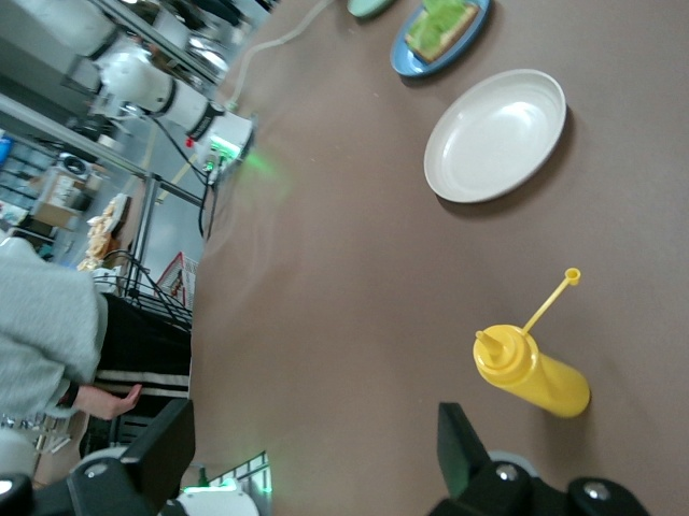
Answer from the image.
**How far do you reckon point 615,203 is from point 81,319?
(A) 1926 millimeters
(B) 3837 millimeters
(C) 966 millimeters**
C

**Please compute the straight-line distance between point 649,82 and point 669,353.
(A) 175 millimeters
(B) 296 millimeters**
B

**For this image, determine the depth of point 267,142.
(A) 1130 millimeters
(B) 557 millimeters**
A

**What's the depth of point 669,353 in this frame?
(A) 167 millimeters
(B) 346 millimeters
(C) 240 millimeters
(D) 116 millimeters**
B

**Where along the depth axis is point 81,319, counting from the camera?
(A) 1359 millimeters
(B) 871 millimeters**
B

